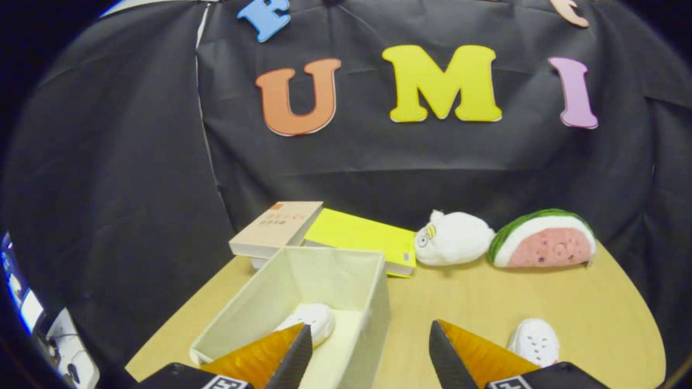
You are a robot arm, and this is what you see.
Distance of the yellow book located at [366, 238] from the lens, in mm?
about 603 mm
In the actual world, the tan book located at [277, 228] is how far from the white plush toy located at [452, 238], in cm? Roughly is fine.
about 43 cm
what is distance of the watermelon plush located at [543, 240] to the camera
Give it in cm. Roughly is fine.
about 43 cm
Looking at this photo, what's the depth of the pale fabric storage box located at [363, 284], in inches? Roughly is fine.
about 16 in
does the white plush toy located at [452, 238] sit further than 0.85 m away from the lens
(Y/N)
N
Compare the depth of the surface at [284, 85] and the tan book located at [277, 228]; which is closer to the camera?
the tan book located at [277, 228]
